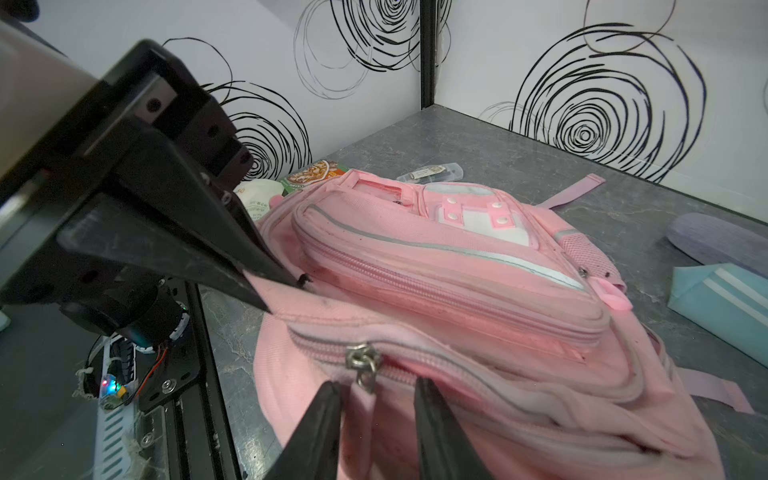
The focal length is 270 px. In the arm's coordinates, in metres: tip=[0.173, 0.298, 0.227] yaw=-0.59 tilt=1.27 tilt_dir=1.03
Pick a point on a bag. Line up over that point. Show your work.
Bag: pixel (446, 291)
Going straight down, the gripper lands at: (372, 391)
Offset right in the picture ≈ 0.039 m
Offset up in the picture ≈ 0.062 m
Picture right, in the arm's axes = (cos(yaw), sin(yaw)) = (cos(-0.59), sin(-0.59)) = (0.831, -0.556)
Picture up, in the arm's axes = (-sin(yaw), cos(yaw)) = (0.556, 0.831)
Move = offset right × picture right + offset up × picture up = 0.039 × (0.831, -0.556) + 0.062 × (0.556, 0.831) = (0.067, 0.030) m
Goal = tip + move = (0.173, 0.298) + (0.067, 0.030) = (0.240, 0.328) m
Length of the move = √(0.067² + 0.030²) = 0.073 m
Already lined up (within 0.02 m)? 0.073 ≥ 0.02, so no
